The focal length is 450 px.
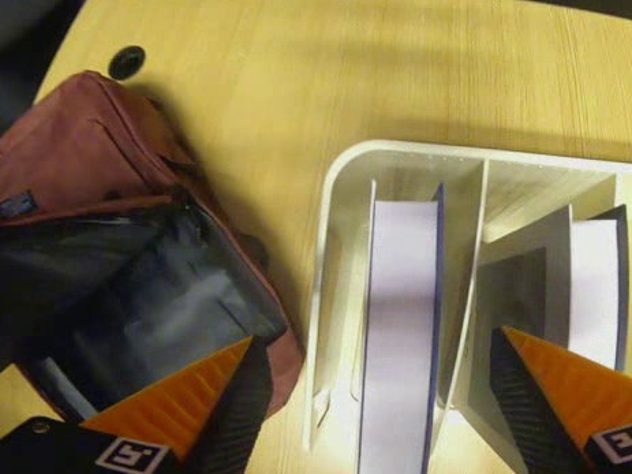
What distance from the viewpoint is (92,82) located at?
319 millimetres

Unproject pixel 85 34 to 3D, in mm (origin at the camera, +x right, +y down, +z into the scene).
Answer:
(-336, -299, 490)

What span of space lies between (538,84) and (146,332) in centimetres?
48.0

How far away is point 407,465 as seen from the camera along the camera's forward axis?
0.164 m

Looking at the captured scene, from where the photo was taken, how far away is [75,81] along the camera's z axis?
1.052ft

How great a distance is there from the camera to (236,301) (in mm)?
366

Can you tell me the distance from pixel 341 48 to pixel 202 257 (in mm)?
292

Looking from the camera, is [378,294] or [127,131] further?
[127,131]

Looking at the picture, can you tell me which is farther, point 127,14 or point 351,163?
point 127,14

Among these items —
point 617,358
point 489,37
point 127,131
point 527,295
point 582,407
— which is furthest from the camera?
point 489,37

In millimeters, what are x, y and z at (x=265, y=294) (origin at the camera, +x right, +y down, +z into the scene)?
(-37, 48, 318)

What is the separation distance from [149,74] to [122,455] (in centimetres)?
50.2

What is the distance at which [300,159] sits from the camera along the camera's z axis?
430mm

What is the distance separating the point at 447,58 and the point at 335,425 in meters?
0.439

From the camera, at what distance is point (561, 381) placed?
0.349 ft

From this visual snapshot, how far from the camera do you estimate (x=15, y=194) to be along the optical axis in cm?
32.8

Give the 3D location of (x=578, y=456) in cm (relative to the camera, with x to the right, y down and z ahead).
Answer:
(5.4, 5.9, 7.2)

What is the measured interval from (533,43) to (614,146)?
0.530 ft

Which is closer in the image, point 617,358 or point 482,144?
point 617,358

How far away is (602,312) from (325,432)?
313 millimetres

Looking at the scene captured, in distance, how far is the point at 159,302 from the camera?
37.5 centimetres

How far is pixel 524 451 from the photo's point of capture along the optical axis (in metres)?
0.103

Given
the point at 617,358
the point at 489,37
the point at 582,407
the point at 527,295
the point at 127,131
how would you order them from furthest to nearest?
1. the point at 489,37
2. the point at 127,131
3. the point at 527,295
4. the point at 617,358
5. the point at 582,407
